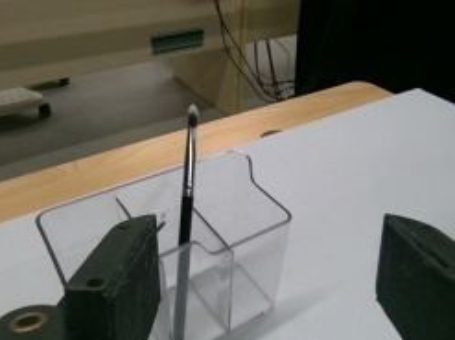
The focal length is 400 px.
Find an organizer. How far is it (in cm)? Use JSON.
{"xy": [233, 252], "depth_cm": 21.5}
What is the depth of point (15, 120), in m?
1.736
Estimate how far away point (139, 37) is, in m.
1.389
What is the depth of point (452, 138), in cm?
48.3
